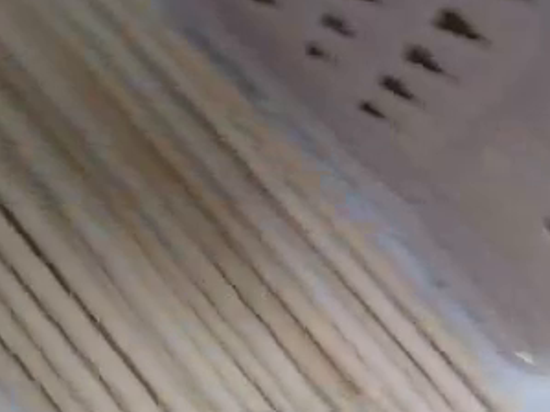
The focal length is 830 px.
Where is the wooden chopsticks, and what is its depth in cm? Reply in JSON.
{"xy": [98, 194], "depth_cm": 18.8}
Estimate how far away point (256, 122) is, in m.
0.196
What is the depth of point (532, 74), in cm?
12.2
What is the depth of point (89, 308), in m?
0.187
